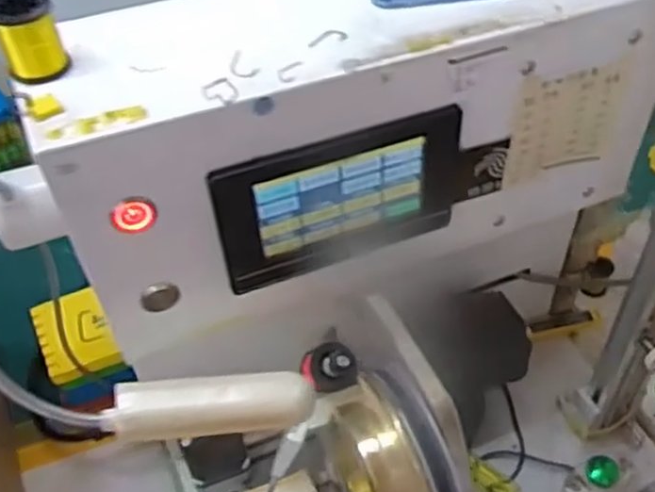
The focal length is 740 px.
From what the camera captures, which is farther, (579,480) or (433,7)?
(579,480)

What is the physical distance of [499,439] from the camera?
1.833 feet

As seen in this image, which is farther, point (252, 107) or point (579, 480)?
point (579, 480)

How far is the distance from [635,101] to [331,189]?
19.7cm

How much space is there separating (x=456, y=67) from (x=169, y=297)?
0.624 ft

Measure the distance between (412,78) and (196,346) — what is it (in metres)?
0.20

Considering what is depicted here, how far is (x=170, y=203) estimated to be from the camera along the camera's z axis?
362 mm

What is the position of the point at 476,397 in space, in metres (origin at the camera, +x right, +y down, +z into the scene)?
(0.119, 0.121, 0.573)

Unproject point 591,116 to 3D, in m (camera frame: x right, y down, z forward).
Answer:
(0.156, -0.076, 0.435)

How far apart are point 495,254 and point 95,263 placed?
310mm

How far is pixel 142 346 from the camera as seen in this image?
0.42 meters

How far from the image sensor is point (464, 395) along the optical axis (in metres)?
0.57

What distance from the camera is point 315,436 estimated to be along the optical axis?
0.54 meters

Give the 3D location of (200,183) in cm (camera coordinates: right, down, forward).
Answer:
(-6.0, -2.9, 35.8)

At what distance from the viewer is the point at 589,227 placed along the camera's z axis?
1.871ft

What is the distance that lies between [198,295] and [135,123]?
0.12 meters

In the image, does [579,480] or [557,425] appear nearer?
[579,480]

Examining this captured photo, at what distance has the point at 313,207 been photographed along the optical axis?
0.40m

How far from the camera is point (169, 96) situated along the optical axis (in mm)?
337

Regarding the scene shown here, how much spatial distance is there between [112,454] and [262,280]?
0.849 ft

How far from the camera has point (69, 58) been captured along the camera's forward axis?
1.188ft

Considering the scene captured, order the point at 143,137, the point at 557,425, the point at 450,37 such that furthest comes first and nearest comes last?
the point at 557,425
the point at 450,37
the point at 143,137

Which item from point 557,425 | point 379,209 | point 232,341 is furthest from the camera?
point 557,425
